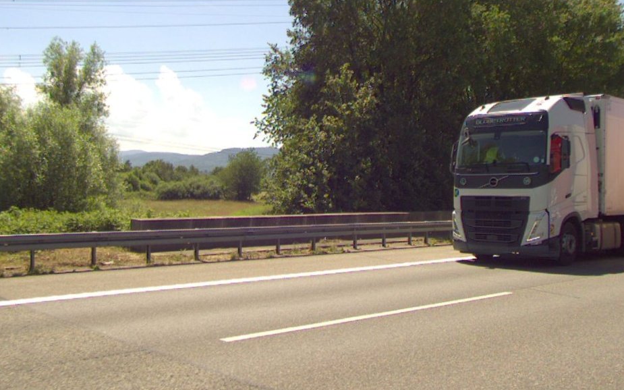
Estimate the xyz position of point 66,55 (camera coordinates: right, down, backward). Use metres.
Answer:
(-17.56, -9.57, -46.46)

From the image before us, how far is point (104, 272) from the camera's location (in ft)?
40.9

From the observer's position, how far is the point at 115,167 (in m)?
41.0

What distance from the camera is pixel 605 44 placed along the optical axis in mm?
37147

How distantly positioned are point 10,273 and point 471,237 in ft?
34.3

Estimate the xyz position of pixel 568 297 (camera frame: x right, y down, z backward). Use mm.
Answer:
(3702, 1444, -10135)

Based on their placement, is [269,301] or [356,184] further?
[356,184]

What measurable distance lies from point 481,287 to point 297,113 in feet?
78.9

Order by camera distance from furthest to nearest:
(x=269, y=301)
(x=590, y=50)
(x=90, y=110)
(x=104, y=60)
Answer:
(x=104, y=60) > (x=90, y=110) > (x=590, y=50) > (x=269, y=301)

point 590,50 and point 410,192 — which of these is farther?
point 590,50

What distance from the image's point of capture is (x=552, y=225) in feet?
50.2

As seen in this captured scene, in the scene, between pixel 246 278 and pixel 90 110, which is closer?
pixel 246 278

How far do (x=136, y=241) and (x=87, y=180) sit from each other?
19.3 meters

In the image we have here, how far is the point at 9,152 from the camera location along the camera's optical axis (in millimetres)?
29776

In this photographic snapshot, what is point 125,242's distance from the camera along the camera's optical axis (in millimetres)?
13864

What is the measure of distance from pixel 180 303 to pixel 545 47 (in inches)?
1138

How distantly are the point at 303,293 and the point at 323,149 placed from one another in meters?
16.5

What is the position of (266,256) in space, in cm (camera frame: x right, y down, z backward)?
(-112, 144, -1613)

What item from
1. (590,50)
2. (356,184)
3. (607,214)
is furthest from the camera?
(590,50)

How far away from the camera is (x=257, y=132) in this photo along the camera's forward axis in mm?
42895

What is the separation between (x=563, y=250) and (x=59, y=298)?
11116 millimetres

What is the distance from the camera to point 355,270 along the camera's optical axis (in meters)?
13.4

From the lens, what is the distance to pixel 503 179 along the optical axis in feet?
51.8
